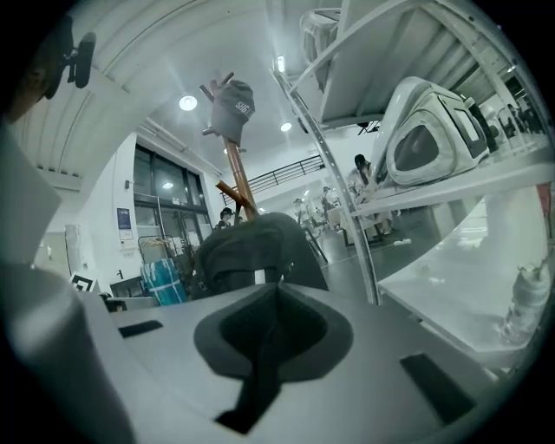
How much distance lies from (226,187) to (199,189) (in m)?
6.22

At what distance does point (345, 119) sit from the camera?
1.601 ft

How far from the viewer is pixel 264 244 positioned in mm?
238

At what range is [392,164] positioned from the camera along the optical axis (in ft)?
0.80

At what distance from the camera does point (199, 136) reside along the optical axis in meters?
3.88

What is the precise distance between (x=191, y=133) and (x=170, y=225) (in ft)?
10.47

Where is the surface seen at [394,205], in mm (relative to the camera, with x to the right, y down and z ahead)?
(279, -34, 245)

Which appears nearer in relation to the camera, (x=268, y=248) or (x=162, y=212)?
(x=268, y=248)

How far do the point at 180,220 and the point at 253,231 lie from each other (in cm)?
476.7

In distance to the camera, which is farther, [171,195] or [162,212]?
[171,195]

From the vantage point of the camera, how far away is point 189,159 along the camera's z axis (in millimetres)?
4396

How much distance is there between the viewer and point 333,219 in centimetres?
211.2

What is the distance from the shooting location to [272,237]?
0.703 ft

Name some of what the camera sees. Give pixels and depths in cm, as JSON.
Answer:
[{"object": "grey cap", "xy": [233, 102], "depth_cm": 29.1}, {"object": "backpack", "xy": [252, 252], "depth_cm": 26.0}]

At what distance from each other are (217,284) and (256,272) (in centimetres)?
8.5

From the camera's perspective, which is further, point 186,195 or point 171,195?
point 186,195

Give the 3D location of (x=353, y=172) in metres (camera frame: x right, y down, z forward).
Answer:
(1.406, -0.855, 2.088)

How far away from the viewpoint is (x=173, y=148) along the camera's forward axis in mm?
3564
